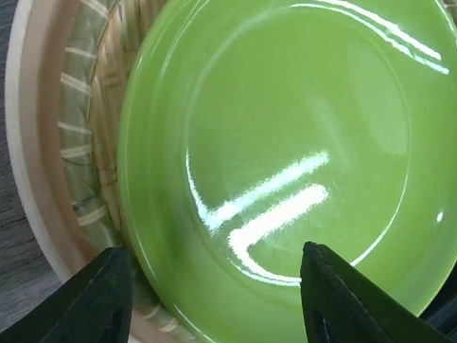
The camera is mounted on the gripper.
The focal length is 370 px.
Figure out whether the woven plate at (98, 72) lies left or right of the hand.
1) left
2) right
Answer: 1) left
Figure out whether the green plate at (306, 111) lies left or right of the hand.
1) right
2) left
Answer: 1) right
How much more must the gripper move forward for its fingers to be level with the green plate at (306, 111)?
1) 0.057 m
2) 0.106 m
Answer: 1) 0.057 m
